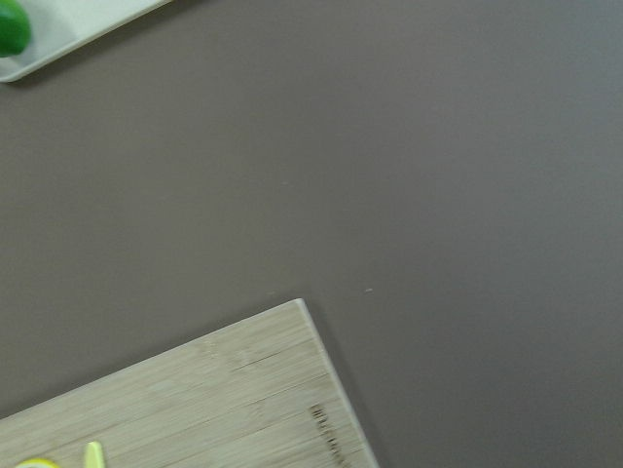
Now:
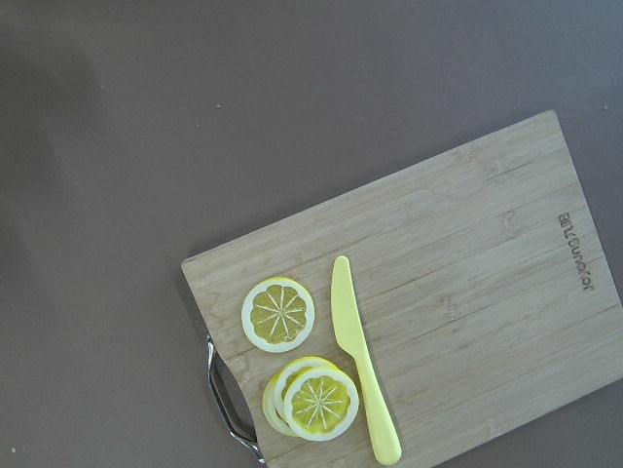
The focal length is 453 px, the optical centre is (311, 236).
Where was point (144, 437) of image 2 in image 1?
out of view
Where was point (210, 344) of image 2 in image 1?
out of view
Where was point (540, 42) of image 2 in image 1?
[299, 222]
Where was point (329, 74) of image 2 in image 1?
[88, 263]
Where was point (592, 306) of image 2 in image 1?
out of view
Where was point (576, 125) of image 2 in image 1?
[340, 306]
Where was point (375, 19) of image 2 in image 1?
[130, 209]
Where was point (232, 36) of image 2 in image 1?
[0, 231]
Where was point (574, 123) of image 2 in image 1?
[338, 304]
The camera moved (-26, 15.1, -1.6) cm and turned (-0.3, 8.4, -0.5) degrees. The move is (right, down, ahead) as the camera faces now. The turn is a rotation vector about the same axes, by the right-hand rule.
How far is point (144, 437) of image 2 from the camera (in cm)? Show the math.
In image 1: out of view, so can't triangulate
Estimated depth ≈ 36.5 cm
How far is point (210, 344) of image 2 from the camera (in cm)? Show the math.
In image 1: out of view, so can't triangulate
Estimated depth ≈ 35.9 cm
